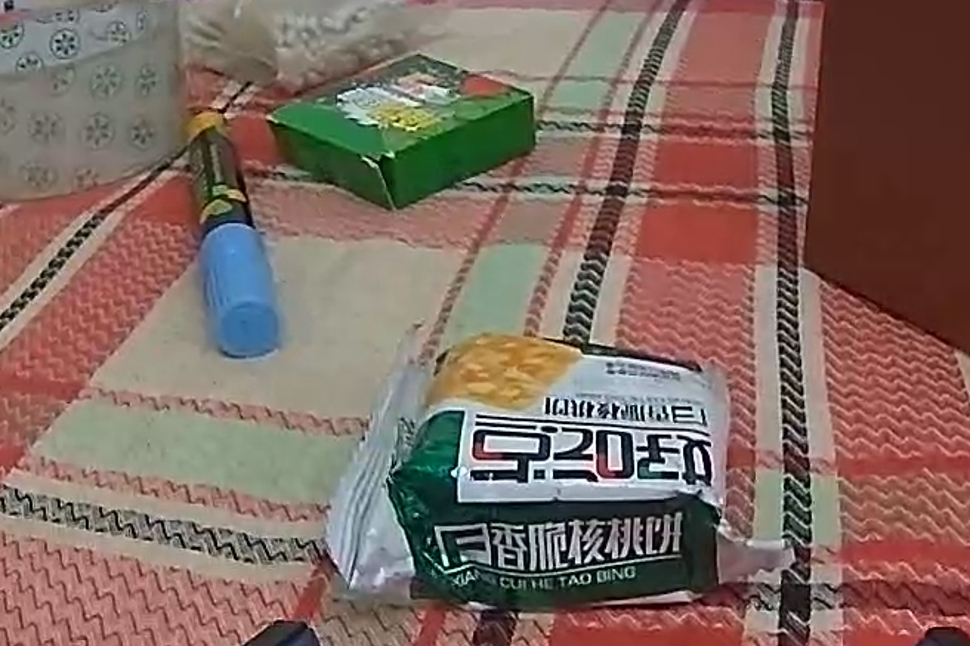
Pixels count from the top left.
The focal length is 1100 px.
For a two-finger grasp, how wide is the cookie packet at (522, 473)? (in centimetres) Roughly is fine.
about 7 centimetres

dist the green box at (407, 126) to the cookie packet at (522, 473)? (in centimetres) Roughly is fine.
about 18 centimetres

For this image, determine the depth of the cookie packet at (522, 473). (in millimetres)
about 180 millimetres

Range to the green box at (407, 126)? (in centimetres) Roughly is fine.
about 32 centimetres

